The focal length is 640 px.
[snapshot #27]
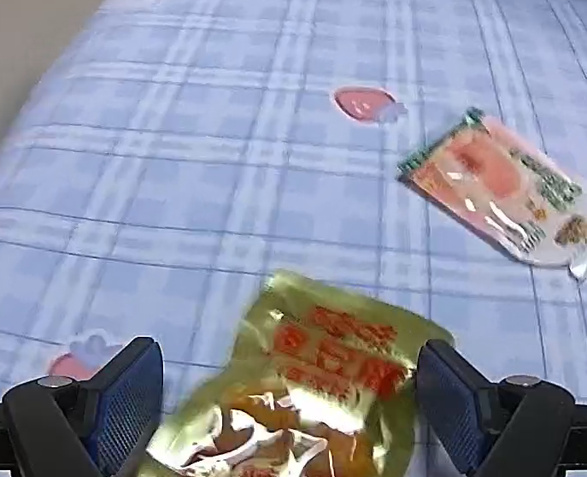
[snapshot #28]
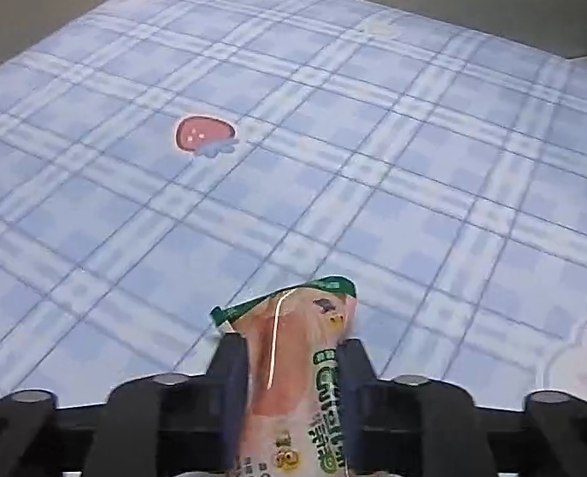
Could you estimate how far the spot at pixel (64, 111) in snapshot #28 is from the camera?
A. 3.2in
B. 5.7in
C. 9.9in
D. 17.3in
C.
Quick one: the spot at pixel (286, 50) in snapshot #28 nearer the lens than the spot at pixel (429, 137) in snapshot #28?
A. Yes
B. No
B.
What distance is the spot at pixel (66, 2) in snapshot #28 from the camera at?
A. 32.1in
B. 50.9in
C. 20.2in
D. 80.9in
A.
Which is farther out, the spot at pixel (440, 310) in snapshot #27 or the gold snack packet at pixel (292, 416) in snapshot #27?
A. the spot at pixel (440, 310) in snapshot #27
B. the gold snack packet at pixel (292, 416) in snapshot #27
A.
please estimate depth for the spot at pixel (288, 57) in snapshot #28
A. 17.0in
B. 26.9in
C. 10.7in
C.
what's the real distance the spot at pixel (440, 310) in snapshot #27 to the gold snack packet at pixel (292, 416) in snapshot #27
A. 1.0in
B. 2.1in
B.
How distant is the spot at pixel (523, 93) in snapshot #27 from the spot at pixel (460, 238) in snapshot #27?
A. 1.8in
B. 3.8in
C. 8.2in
B.
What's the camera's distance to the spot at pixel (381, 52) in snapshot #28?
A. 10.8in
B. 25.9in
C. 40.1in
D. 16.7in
A.
